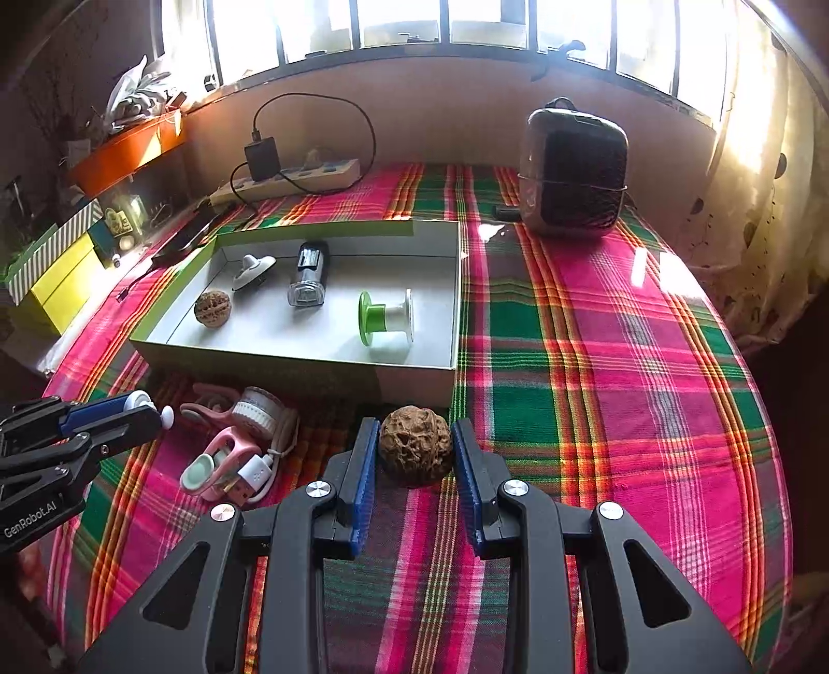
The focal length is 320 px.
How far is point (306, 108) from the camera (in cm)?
41.0
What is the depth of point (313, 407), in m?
0.17
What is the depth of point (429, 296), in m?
0.23
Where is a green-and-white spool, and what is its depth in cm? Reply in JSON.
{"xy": [375, 317], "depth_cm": 18.4}
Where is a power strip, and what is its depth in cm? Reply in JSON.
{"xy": [335, 174], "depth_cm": 39.1}
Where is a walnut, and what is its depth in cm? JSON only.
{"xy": [415, 443], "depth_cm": 10.3}
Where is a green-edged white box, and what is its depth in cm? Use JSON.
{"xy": [395, 251], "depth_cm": 26.4}
